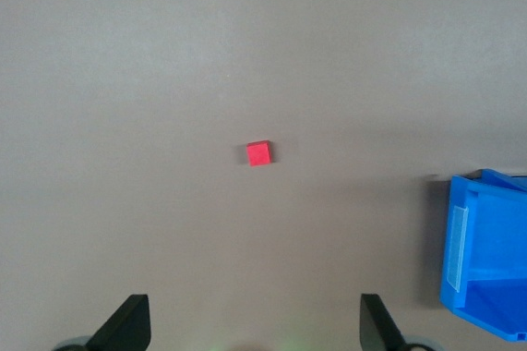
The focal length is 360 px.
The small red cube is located forty-five centimetres from the end effector's fingertips.
